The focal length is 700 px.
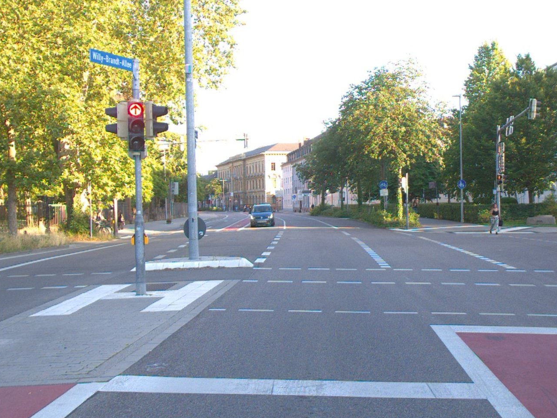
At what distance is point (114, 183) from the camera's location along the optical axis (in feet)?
132

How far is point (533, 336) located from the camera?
26.5ft

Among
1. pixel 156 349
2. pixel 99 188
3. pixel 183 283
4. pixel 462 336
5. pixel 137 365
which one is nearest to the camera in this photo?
pixel 137 365

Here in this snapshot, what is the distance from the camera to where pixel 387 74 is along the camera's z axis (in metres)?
51.6

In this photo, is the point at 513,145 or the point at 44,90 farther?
the point at 513,145

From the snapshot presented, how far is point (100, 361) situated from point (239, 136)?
3743cm

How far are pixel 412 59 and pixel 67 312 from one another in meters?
37.9

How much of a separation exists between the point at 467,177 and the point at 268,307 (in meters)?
47.0

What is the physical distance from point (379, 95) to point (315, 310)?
34133 mm

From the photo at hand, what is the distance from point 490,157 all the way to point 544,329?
39935mm

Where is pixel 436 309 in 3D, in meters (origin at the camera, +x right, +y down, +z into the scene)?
(2.34, 1.42, 10.24)

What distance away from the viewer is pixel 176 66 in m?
40.3

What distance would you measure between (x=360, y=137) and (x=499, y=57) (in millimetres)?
16289

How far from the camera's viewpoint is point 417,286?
13301mm

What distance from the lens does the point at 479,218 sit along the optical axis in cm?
4574

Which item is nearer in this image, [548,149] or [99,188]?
[99,188]

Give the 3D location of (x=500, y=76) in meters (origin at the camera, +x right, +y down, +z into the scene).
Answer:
(16.30, -9.28, 50.29)

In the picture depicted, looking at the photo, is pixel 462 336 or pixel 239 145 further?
pixel 239 145

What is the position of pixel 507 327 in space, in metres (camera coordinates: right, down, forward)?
(2.91, 1.44, 8.69)

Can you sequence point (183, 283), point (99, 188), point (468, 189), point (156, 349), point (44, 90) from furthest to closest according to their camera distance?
point (468, 189) → point (99, 188) → point (44, 90) → point (183, 283) → point (156, 349)

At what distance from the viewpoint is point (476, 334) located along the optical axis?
8182mm

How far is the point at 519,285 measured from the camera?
13.5 meters

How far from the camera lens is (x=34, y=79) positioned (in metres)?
31.7
